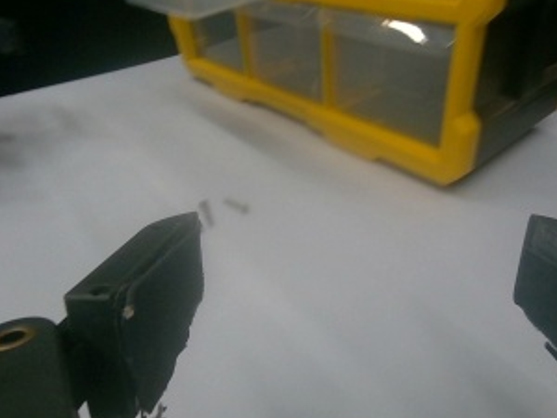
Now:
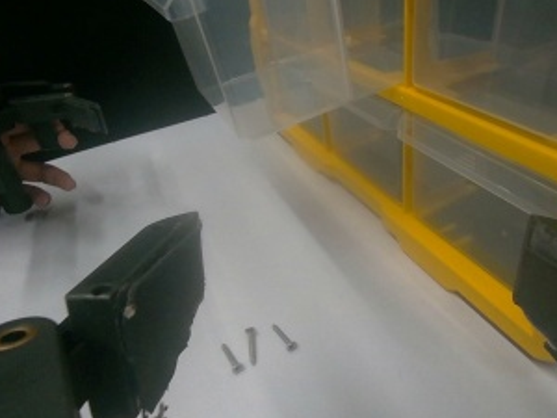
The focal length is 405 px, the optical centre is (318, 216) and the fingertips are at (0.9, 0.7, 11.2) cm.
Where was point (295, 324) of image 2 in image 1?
[244, 197]
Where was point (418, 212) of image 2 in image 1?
[339, 106]
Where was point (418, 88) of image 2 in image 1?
out of view
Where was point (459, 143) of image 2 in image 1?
[370, 18]
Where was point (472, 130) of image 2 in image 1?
[378, 3]
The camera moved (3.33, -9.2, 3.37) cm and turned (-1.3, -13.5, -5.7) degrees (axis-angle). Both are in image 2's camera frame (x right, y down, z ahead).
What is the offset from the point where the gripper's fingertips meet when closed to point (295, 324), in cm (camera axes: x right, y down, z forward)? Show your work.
Same point in image 1: (244, 197)
Lens distortion: small
With the camera's turn undone = (244, 197) rotated by (1.3, 13.5, 5.7) degrees = (343, 186)
Parallax in y = 186 - 324 = -138 px
Pixels from centre = 186 - 216 = -30 px
Depth = (focal length * move down - pixels from centre * move ahead) / parallax = (405 * (-9.2) - (-30) * 3.37) / (-138) = (-3726 - (-101.1)) / (-138) = -3624.9 / (-138) = 26.3 cm
Right of the camera = (x - centre x) * depth / focal length = (295 - 318) * 26.3 / 405 = -1.5 cm
Down from the camera = (y - centre y) * depth / focal length = (324 - 216) * 26.3 / 405 = 7.0 cm
Offset = (right, down, depth) - fingertips = (-1.5, 7.0, 26.3) - (0.9, 0.7, 11.2) = (-2.4, 6.3, 15.1) cm
Between the fingers? no
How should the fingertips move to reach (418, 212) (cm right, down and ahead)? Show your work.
Same point in image 1: (339, 106)
Lens distortion: small
With the camera's turn undone = (339, 106) rotated by (1.3, 13.5, 5.7) degrees = (450, 99)
Parallax in y = 99 - 212 = -113 px
Pixels from centre = 99 - 216 = -117 px
Depth = (focal length * move down - pixels from centre * move ahead) / parallax = (405 * (-9.2) - (-117) * 3.37) / (-113) = (-3726 - (-394.29)) / (-113) = -3331.71 / (-113) = 29.5 cm
Right of the camera = (x - centre x) * depth / focal length = (418 - 318) * 29.5 / 405 = 7.3 cm
Down from the camera = (y - centre y) * depth / focal length = (212 - 216) * 29.5 / 405 = -0.3 cm
Offset = (right, down, depth) - fingertips = (7.3, -0.3, 29.5) - (0.9, 0.7, 11.2) = (6.4, -1.0, 18.3) cm
Between the fingers? no
